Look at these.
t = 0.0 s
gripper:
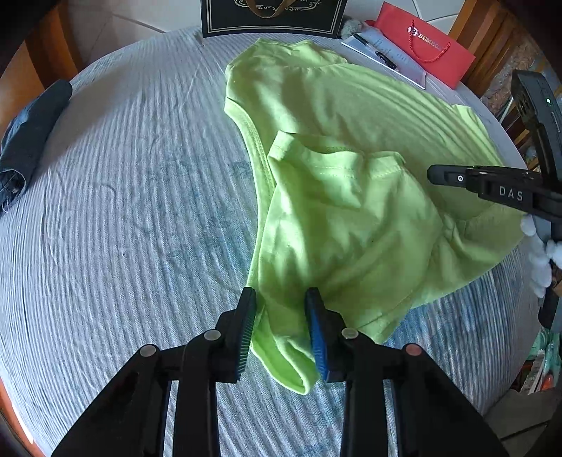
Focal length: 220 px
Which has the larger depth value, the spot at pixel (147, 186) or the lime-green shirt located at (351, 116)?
the lime-green shirt located at (351, 116)
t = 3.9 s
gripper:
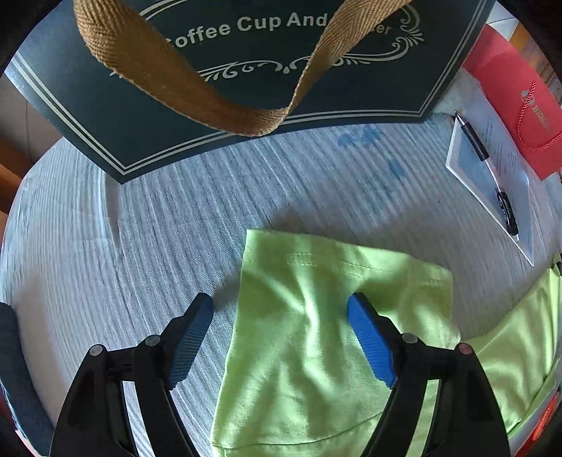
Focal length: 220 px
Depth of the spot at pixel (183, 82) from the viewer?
63mm
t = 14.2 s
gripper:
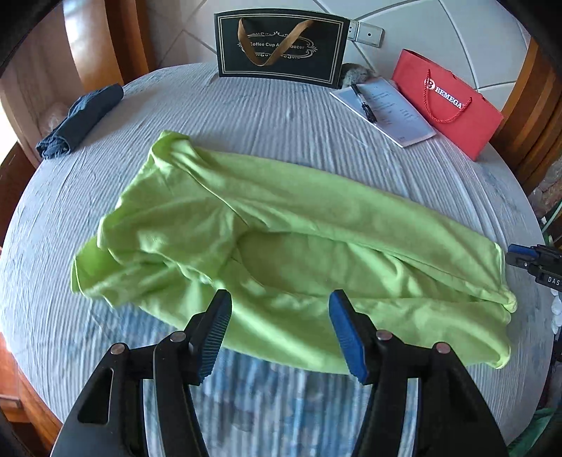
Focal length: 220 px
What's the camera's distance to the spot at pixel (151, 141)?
286mm
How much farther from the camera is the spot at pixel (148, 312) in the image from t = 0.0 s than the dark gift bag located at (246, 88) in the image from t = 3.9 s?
20mm
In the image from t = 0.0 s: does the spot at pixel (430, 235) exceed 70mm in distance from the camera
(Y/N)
Y
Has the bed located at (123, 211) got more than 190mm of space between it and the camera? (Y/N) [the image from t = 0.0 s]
N
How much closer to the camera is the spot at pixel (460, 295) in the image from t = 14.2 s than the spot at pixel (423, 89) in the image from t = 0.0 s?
93mm
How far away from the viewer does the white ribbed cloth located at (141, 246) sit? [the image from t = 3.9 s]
129mm
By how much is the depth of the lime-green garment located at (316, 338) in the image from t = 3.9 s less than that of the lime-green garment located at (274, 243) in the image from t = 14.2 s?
96mm
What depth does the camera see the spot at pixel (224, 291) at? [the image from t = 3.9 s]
122mm
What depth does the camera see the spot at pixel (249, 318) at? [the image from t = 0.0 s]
94mm
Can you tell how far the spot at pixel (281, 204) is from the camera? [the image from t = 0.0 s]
132mm
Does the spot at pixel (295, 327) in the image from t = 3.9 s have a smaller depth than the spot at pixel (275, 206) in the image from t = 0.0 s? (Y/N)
Y
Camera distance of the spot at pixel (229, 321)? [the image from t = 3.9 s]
117mm
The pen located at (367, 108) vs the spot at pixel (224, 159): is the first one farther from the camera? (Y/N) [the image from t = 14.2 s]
Y
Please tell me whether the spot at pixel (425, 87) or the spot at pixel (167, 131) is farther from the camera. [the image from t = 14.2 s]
the spot at pixel (425, 87)
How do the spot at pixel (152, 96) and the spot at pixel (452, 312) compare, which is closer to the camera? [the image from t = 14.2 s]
the spot at pixel (452, 312)
